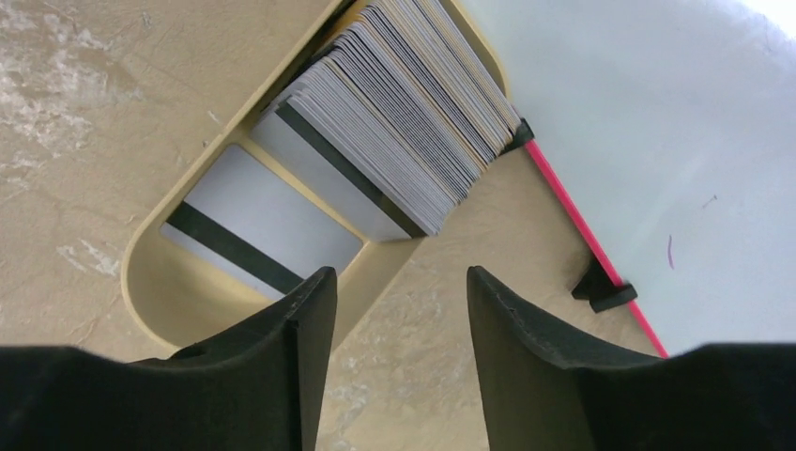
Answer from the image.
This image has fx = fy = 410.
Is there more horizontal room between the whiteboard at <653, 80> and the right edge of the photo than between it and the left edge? no
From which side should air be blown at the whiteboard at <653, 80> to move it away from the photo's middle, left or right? left
